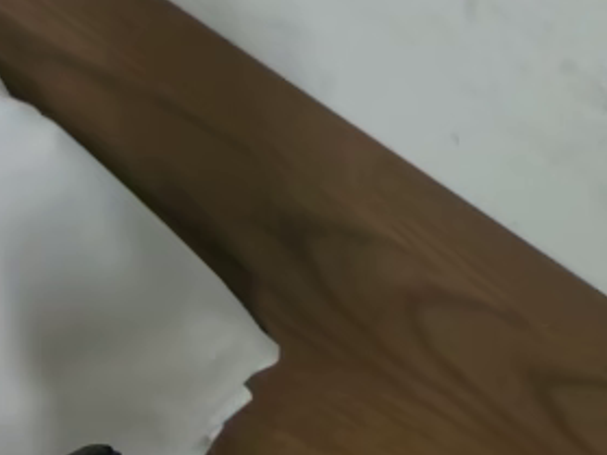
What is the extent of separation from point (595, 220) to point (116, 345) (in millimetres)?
336

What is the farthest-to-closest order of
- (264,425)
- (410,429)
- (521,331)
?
(521,331)
(410,429)
(264,425)

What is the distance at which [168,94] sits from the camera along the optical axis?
446 millimetres

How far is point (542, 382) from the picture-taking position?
47.0 centimetres

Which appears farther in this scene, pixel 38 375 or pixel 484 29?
pixel 484 29

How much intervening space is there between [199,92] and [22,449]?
248mm

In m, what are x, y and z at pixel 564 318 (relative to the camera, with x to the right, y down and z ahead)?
(0.194, 0.069, 0.503)

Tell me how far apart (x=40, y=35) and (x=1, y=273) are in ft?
0.645

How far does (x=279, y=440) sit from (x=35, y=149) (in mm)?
187

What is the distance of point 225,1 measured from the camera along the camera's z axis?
0.458m

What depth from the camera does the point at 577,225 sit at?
48.7cm

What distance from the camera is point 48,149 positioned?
298mm

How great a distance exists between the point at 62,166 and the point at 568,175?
310 mm

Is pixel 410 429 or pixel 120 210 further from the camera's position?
pixel 410 429

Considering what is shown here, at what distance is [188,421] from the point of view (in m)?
0.292

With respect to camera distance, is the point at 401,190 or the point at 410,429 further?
the point at 401,190

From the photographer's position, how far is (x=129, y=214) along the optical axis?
0.304 metres

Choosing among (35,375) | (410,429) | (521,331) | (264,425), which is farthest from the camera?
(521,331)

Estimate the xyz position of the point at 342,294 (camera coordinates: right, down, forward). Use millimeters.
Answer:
(25, 41, 435)

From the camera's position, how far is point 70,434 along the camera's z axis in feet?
0.899

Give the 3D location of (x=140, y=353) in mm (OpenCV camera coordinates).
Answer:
(-60, 49, 292)

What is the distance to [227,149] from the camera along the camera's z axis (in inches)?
17.57

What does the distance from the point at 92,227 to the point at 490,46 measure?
0.241 meters
